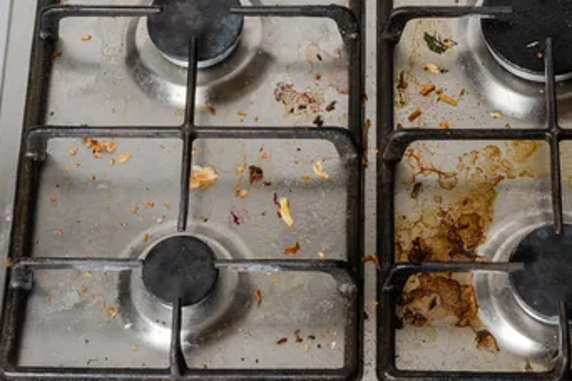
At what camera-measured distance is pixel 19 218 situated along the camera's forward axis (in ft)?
2.83

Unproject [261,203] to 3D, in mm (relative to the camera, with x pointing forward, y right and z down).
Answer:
(865, -22, 11)

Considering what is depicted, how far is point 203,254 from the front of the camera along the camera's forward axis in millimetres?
803

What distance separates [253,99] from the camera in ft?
2.96

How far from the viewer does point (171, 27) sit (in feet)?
2.92

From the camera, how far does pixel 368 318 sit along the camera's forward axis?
0.81 metres

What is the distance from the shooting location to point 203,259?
80 centimetres

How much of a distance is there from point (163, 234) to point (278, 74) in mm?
188

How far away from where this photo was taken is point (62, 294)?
0.85 meters

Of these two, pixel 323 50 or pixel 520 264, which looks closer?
pixel 520 264

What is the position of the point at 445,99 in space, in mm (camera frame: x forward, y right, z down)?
(884, 149, -85)

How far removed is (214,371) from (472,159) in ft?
0.98

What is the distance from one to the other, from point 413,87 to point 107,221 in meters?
0.31

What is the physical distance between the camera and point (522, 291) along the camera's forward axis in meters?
0.77

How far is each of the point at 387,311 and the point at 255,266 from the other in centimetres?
12

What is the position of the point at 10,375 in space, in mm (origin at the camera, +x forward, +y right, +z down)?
(813, -228, 154)

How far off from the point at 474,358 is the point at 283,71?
32 centimetres

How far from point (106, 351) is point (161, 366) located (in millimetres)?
51

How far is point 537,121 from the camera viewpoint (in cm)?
87
